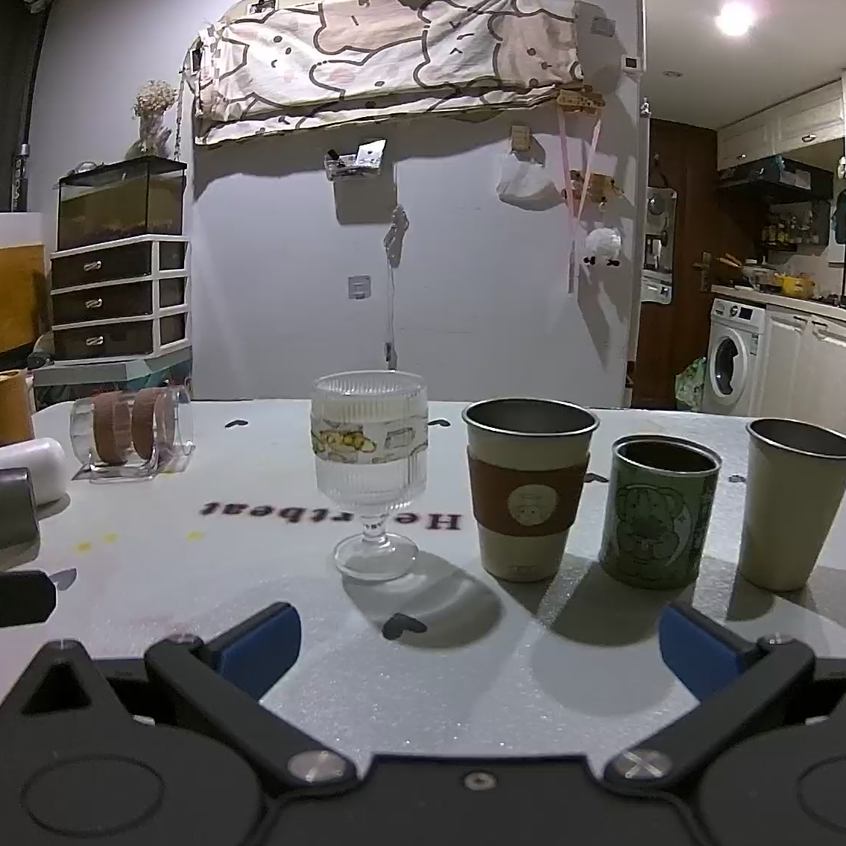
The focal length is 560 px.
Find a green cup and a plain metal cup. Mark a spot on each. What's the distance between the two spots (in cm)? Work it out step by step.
Green cup: at (665, 478), depth ≈ 32.2 cm
Plain metal cup: at (801, 465), depth ≈ 30.1 cm
Offset across the image ≈ 8.6 cm
Depth offset = 32.2 − 30.1 = 2.1 cm
Total distance = √(offset across the image² + depth offset²) = √(8.6² + 2.1²) = 8.9 cm
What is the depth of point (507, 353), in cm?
134.1
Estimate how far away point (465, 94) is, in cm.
107.8
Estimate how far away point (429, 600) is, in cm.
33.1
